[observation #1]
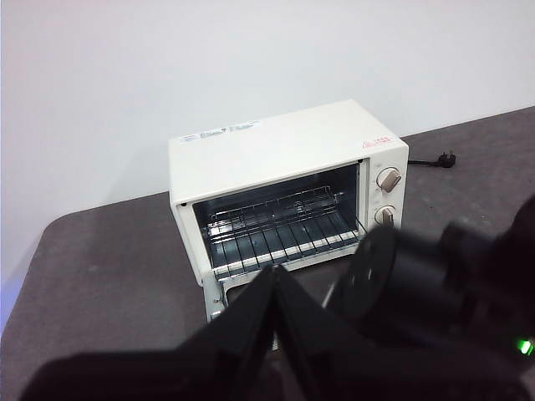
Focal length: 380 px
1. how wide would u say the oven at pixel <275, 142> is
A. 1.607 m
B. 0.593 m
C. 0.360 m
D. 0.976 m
C.
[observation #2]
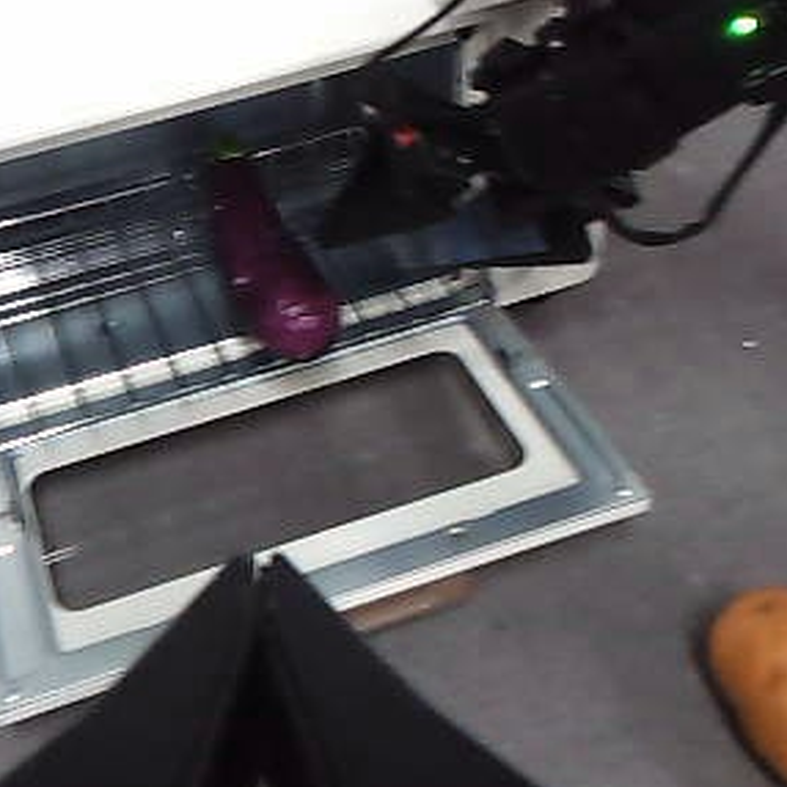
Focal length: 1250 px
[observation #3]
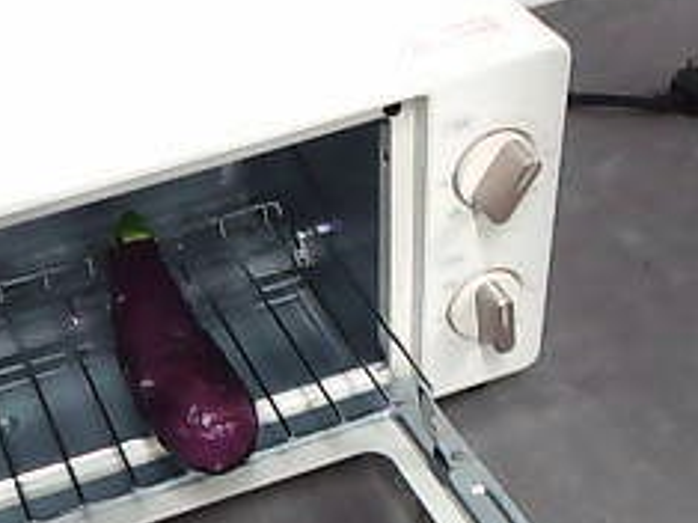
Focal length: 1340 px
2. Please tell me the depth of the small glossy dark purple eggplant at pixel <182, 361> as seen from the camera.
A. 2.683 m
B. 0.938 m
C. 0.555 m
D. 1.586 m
C.
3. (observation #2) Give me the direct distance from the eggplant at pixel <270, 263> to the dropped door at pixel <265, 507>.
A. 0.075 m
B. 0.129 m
B.
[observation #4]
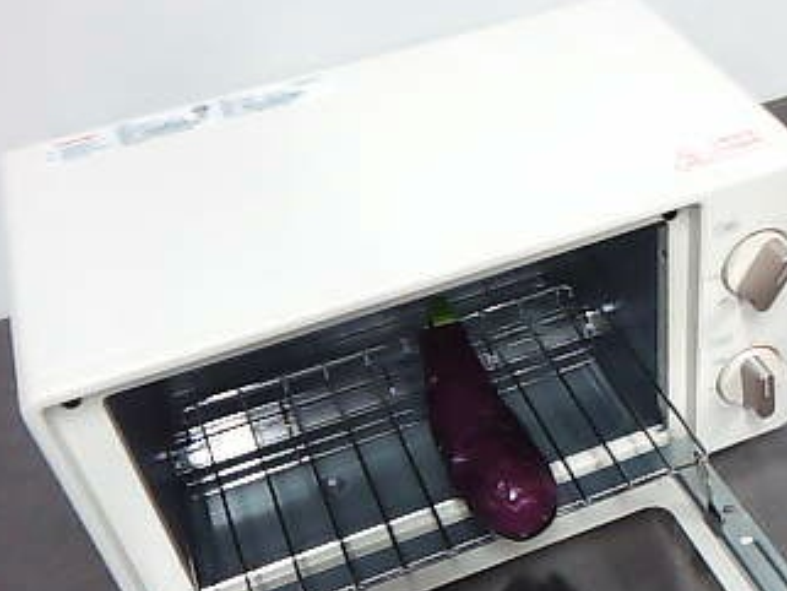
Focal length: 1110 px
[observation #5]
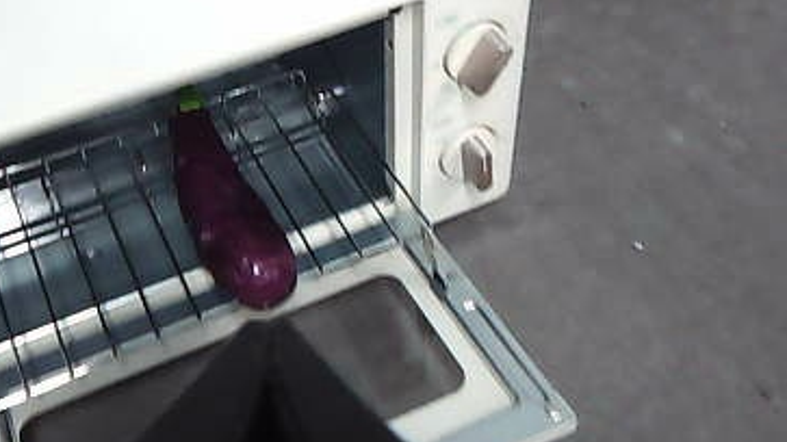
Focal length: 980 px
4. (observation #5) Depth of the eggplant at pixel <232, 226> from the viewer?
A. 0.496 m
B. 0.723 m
A.
